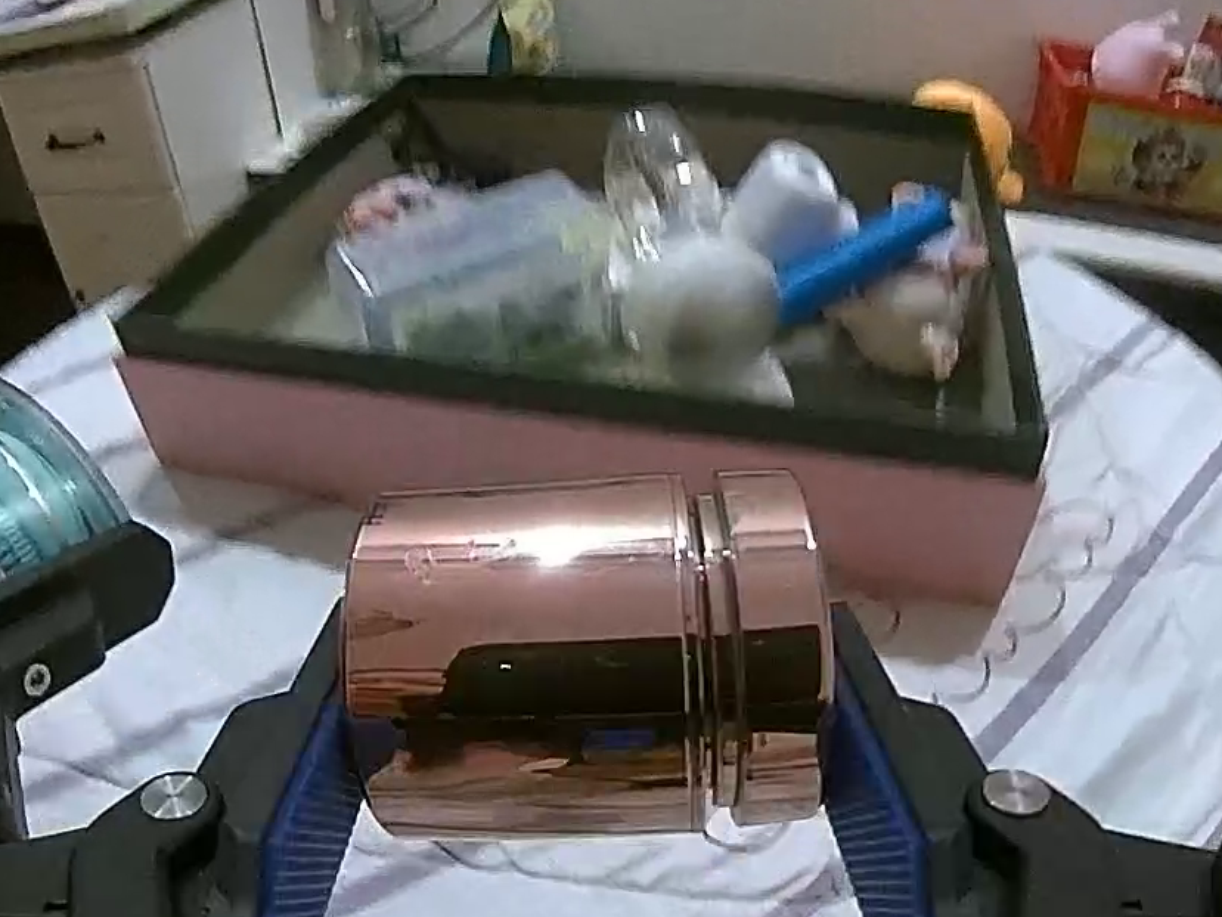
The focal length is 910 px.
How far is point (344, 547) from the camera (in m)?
0.258
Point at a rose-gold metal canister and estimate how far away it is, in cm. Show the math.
Position in the image: (585, 657)
Endpoints: (342, 671), (830, 645)
Size in pixels = √((830 - 342)² + (671 - 645)²) = 489 px
Physical size ≈ 5.2 cm
Depth = focal length × physical size / size in pixels = 910 × 5.2 / 489 = 9.7 cm
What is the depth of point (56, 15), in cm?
93.3
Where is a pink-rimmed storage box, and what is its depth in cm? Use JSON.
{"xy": [920, 477], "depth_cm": 20.8}
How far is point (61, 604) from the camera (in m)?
0.113
